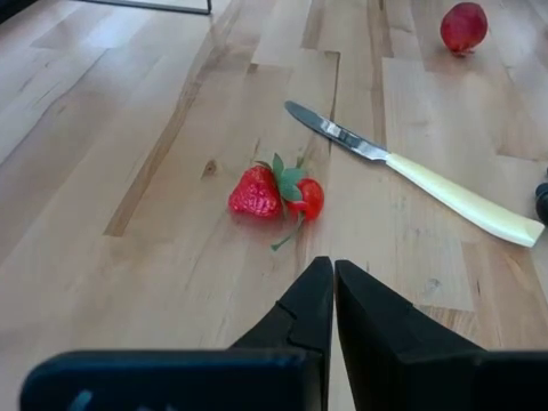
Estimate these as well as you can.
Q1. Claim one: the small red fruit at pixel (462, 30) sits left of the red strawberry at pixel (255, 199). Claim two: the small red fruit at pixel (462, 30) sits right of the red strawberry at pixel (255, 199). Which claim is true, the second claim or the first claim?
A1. The second claim.

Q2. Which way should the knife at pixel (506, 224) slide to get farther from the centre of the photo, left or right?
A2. Right.

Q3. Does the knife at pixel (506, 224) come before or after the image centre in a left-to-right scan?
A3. After.

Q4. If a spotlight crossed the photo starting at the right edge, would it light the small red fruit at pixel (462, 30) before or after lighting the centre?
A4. Before.

